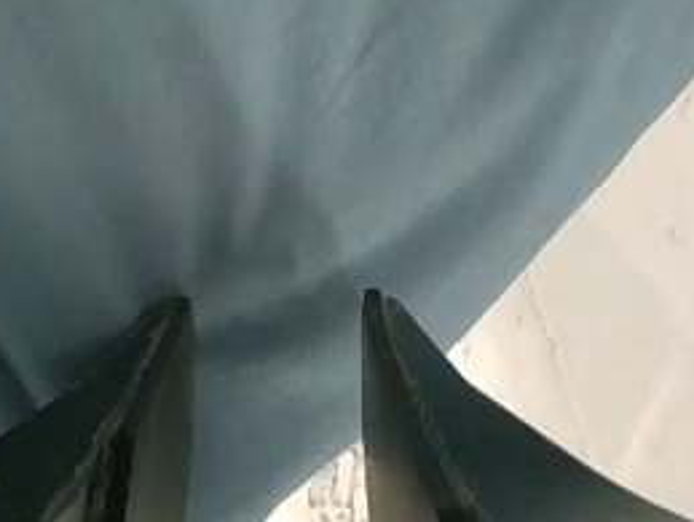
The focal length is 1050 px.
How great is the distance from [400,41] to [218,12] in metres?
0.039

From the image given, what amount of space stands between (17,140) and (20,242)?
14mm

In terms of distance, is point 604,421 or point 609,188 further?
point 604,421

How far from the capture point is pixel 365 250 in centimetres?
18.5

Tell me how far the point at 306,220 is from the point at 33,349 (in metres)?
0.051

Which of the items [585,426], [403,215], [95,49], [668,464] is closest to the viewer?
[95,49]

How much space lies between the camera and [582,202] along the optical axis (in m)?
0.239

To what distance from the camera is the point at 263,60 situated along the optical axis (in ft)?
0.523

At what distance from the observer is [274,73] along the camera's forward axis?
6.37 inches

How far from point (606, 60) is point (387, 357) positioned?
0.116m

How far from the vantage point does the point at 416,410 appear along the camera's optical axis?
103 mm

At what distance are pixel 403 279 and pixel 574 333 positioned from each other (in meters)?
0.075

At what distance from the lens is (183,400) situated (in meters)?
0.137

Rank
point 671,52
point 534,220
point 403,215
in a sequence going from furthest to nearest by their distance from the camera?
point 671,52 → point 534,220 → point 403,215

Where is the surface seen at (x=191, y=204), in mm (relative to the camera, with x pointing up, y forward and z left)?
(9, 158, 24)

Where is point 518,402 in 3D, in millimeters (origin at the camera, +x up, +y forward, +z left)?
(-32, 245, -39)

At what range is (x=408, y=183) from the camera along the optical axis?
7.37 inches

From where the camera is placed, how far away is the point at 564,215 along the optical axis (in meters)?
0.226

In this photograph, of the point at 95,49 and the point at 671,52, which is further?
the point at 671,52

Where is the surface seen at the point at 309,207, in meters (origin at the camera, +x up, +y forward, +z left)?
(0.009, 0.173, 0.006)

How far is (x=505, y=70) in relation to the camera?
0.197 metres

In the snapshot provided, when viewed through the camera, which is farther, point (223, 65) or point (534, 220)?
point (534, 220)
